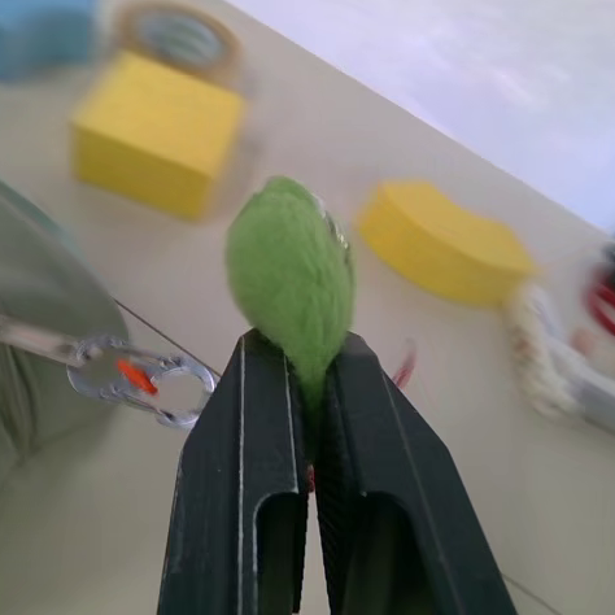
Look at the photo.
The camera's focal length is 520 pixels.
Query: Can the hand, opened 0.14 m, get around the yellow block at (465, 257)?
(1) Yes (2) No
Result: 1
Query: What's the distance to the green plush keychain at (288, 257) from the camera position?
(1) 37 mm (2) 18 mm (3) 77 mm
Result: 3
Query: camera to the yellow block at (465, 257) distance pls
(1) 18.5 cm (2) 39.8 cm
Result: 2
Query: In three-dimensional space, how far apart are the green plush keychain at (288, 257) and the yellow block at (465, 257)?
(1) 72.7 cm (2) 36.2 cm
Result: 2
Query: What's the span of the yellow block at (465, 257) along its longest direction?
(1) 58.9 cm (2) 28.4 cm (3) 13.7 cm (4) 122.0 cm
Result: 3
